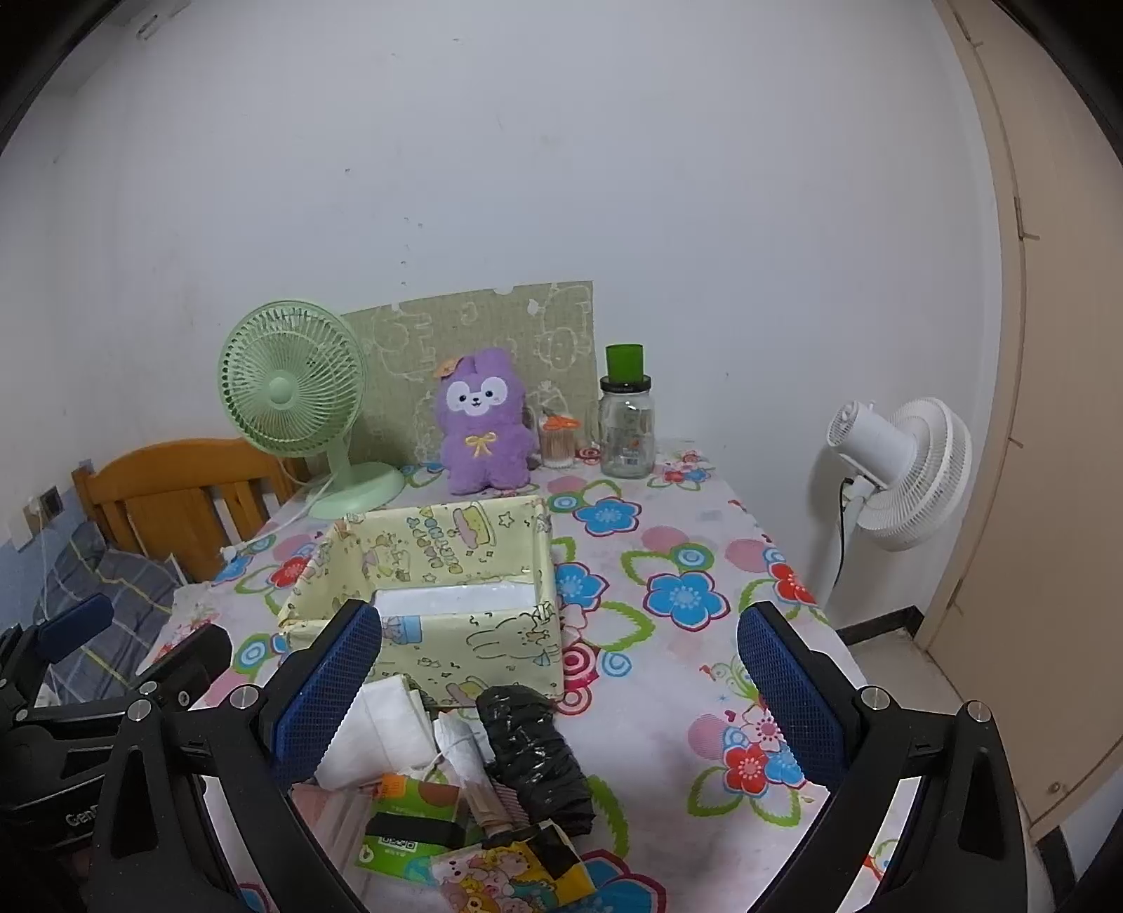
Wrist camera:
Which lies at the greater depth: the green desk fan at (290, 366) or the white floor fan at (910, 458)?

the white floor fan

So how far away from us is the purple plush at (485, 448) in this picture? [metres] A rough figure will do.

roughly 0.60 metres

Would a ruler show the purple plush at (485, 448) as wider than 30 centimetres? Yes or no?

no

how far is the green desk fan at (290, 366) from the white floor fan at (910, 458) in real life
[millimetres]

roughly 935 millimetres

